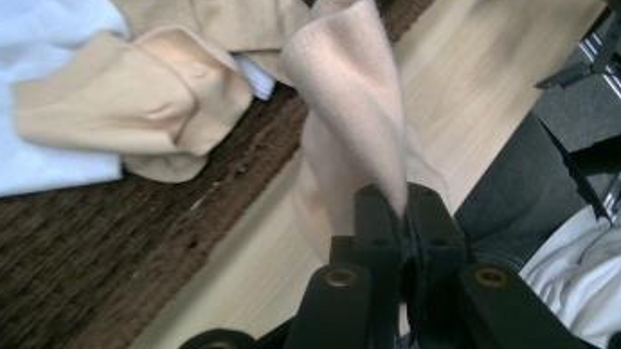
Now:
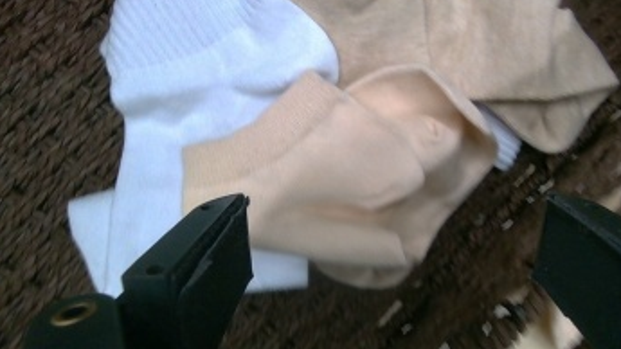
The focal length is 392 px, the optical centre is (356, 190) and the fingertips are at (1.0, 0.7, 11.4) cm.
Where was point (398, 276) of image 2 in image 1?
[192, 171]
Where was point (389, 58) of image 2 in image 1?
[165, 23]
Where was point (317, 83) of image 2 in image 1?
[107, 38]
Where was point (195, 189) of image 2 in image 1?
[24, 110]
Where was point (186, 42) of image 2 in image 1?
[6, 9]
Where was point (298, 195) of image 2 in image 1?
[99, 110]
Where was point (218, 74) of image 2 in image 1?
[37, 33]
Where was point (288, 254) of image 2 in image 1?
[97, 151]
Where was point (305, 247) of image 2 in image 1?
[106, 143]
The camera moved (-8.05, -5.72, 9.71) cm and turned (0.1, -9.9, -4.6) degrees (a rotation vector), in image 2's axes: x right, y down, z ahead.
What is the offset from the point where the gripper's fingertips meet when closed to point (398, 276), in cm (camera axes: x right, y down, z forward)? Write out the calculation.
Match in image 1: (192, 171)
Lens distortion: small
Corrected for the turn = (192, 171) rotated by (-0.1, 9.9, 4.6) degrees = (269, 163)
Parallax in x = 269 - 398 = -129 px
Pixels from centre = 269 - 356 = -87 px
Depth = (focal length · move right - pixels from centre · move ahead) / parallax = (392 · (-8.05) - (-87) · 9.71) / (-129) = (-3155.6 - (-844.77)) / (-129) = -2310.83 / (-129) = 17.9 cm
Right of the camera = (x - centre x) · depth / focal length = (398 - 356) · 17.9 / 392 = 1.9 cm
Down from the camera = (y - centre y) · depth / focal length = (276 - 190) · 17.9 / 392 = 3.9 cm
From the fingertips = (right, down, depth) - fingertips = (1.9, 3.9, 17.9) - (1.0, 0.7, 11.4) = (0.9, 3.2, 6.5) cm
Between the fingers? no
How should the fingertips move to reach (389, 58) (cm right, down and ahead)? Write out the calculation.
Match in image 1: (165, 23)
Lens distortion: small
Corrected for the turn = (165, 23) rotated by (-0.1, 9.9, 4.6) degrees = (256, 23)
Parallax in x = 256 - 389 = -133 px
Pixels from centre = 256 - 356 = -100 px
Depth = (focal length · move right - pixels from centre · move ahead) / parallax = (392 · (-8.05) - (-100) · 9.71) / (-133) = (-3155.6 - (-971)) / (-133) = -2184.6 / (-133) = 16.4 cm
Right of the camera = (x - centre x) · depth / focal length = (389 - 356) · 16.4 / 392 = 1.4 cm
Down from the camera = (y - centre y) · depth / focal length = (58 - 190) · 16.4 / 392 = -5.5 cm
From the fingertips = (right, down, depth) - fingertips = (1.4, -5.5, 16.4) - (1.0, 0.7, 11.4) = (0.4, -6.2, 5.0) cm
Between the fingers? no
